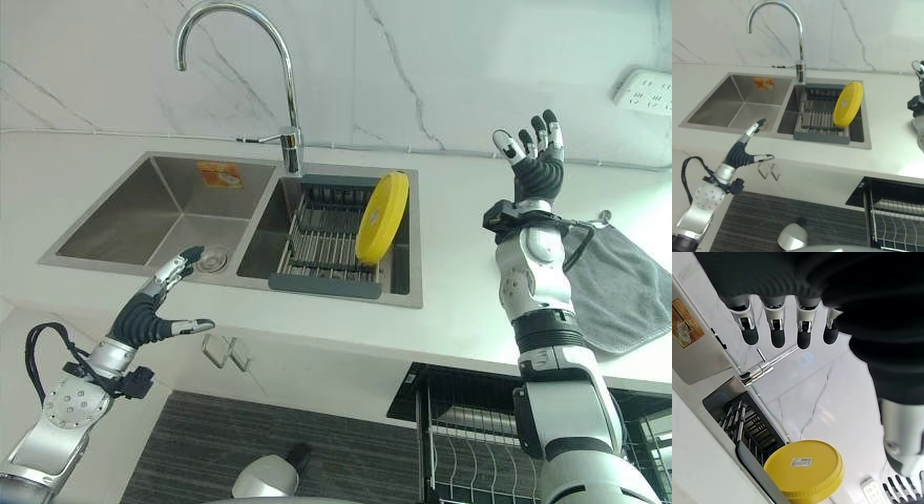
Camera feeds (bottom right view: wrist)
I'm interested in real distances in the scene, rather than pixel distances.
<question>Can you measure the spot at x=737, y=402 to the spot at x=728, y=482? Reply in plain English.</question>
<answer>approx 37.6 centimeters</answer>
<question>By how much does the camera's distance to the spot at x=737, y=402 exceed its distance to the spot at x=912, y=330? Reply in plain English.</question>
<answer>Just about 45.2 centimeters.</answer>
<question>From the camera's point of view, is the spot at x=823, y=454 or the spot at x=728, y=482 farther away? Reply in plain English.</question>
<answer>It would be the spot at x=823, y=454.</answer>
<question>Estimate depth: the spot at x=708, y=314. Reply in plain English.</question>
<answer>About 63.9 centimeters from the camera.</answer>
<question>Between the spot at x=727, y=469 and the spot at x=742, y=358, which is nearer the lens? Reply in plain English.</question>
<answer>The spot at x=727, y=469 is closer to the camera.</answer>
